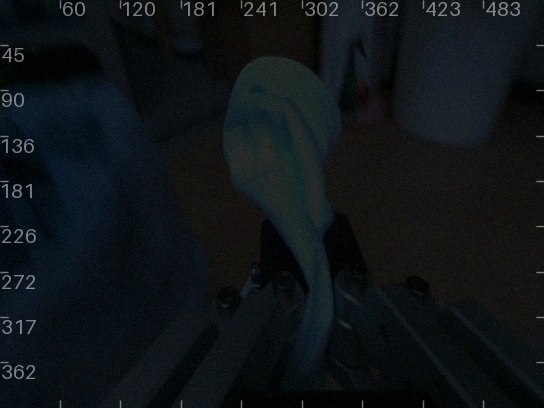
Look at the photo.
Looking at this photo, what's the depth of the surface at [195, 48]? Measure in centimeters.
162.8 cm
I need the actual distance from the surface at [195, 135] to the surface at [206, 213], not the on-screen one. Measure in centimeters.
41.4 cm
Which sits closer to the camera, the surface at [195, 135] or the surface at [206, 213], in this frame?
the surface at [206, 213]
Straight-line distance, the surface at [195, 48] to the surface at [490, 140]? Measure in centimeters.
149.2 cm
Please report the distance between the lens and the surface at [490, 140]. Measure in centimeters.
93.3 cm
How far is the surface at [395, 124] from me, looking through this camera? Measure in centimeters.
105.1 cm
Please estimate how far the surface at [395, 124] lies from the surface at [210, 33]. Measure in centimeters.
92.2 cm
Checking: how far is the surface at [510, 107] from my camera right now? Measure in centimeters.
107.2 cm
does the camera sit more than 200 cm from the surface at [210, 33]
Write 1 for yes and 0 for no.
0
